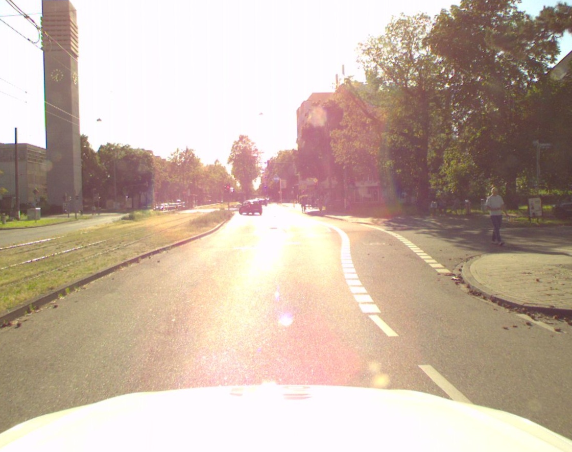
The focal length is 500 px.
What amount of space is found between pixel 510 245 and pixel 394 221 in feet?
45.5

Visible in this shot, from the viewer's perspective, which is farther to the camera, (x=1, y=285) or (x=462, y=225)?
(x=462, y=225)

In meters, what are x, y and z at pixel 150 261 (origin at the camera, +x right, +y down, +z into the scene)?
(-3.54, 0.90, 12.75)

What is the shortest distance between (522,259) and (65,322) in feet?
30.5

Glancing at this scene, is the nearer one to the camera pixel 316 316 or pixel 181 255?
pixel 316 316

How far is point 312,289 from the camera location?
854 cm

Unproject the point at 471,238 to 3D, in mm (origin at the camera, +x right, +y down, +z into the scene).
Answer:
(6226, 392, 17156)

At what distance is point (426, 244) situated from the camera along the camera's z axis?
15.6m

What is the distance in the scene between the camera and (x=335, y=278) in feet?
32.0

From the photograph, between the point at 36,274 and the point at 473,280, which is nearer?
the point at 473,280

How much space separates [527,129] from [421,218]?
361 inches

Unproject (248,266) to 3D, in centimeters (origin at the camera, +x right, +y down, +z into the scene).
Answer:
(-89, 90, 1150)

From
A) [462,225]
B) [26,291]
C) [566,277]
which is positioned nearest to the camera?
[26,291]

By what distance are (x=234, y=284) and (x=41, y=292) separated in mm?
3209

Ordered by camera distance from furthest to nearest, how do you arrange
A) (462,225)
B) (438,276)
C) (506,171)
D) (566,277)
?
(506,171), (462,225), (438,276), (566,277)

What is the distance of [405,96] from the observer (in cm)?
3277

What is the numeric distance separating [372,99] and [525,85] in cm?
1032

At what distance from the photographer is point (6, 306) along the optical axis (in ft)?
22.3

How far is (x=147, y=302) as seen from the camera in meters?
7.58

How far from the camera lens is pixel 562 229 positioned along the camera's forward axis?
64.2ft

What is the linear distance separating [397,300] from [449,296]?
838mm

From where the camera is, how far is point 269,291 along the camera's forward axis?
825 cm

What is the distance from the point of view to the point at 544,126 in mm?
30193
